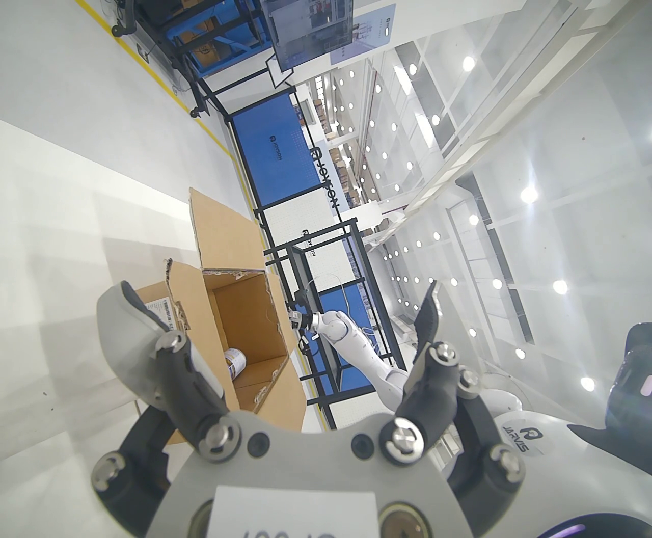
Between the spot at (508, 168) and the spot at (72, 130), how far is it? In metres, please.

5.47 m

For this image, is the camera closer to the spot at (267, 96) or not, when compared with the spot at (411, 267)?

yes

Tell me which of the spot at (124, 112) and the spot at (72, 130) is more distant from the lens.

the spot at (124, 112)

What's the difference between how far the spot at (395, 135) is and how far the spot at (508, 168) is from the camera? In metres, please.

1.21 m

How far away does the spot at (108, 159) sit from the point where this was shot? In metres, please.

1.26 m

Distance, the spot at (411, 267) to the spot at (267, 96)? In metres, please.

4.76 m

Now find how far the spot at (124, 112) is from the spot at (108, 159). In metres, please.

0.48 m

